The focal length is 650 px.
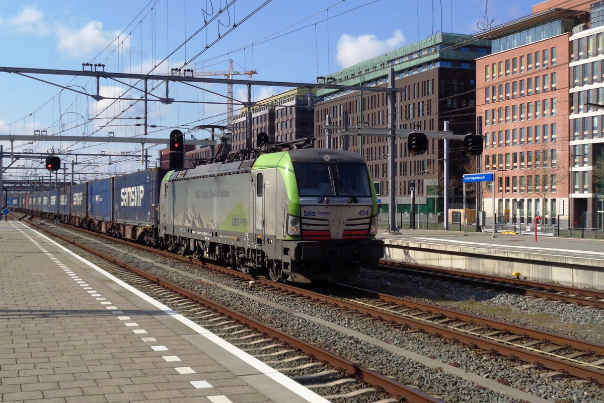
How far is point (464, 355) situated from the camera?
358 inches

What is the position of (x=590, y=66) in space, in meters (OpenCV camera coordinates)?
(27.46, -12.88, 62.19)

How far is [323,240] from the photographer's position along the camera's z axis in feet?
49.9

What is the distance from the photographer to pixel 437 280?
18.0 m

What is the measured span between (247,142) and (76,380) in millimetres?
17443

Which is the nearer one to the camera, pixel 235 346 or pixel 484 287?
pixel 235 346

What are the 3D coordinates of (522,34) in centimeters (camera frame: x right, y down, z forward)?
(2416, -1826, 7144)

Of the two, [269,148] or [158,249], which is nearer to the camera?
[269,148]

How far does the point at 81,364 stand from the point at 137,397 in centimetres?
159

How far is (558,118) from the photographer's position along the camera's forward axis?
66688 millimetres

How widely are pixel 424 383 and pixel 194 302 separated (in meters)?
6.97

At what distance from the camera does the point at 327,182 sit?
1551cm

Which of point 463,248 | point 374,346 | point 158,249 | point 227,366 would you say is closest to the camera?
point 227,366

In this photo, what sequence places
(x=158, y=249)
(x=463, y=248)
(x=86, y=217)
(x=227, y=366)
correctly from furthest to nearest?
(x=86, y=217), (x=158, y=249), (x=463, y=248), (x=227, y=366)

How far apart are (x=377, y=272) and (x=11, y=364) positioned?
547 inches

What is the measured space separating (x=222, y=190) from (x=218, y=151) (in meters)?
3.23

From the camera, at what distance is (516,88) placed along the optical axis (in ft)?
237

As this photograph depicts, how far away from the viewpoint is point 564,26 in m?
66.2

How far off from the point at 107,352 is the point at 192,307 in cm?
473

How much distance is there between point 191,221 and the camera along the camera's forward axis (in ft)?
75.1

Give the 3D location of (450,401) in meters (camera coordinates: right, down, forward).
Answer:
(1.58, 2.12, 6.94)

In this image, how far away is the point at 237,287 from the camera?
16.5m

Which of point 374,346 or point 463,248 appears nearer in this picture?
point 374,346
